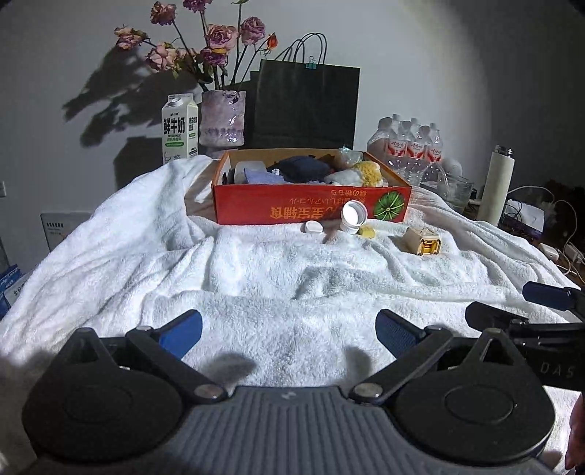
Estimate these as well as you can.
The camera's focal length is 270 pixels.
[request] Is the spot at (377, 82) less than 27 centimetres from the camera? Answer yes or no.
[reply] no
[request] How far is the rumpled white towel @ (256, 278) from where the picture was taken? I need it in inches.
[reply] It's roughly 11.6 inches from the lens.
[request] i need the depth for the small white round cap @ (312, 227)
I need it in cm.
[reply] 41.8 centimetres from the camera.
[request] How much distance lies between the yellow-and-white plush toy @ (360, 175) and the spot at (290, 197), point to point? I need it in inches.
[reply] It's about 5.6 inches.
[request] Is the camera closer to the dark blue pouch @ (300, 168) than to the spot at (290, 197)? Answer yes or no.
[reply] no
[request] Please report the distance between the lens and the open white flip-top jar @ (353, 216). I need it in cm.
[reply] 41.5 centimetres.
